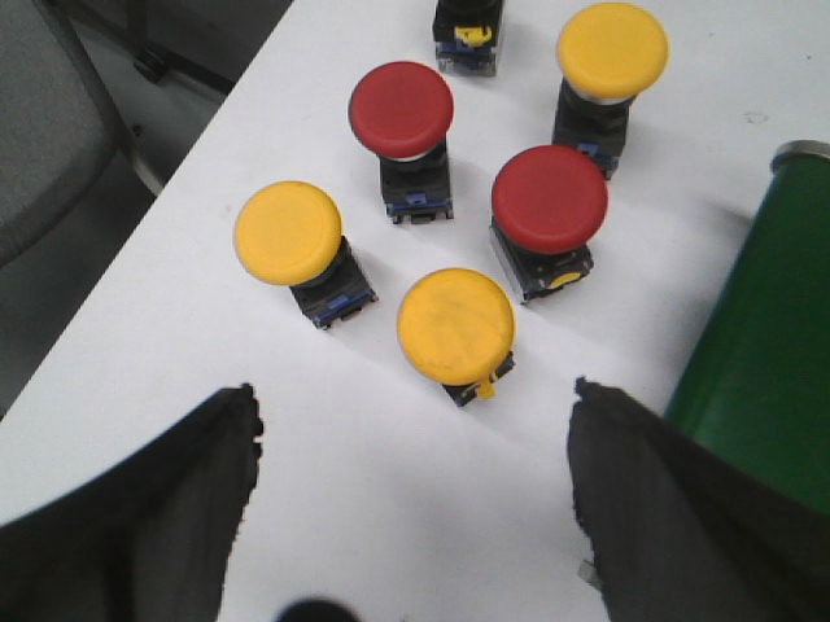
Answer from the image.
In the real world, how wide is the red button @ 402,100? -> 37mm
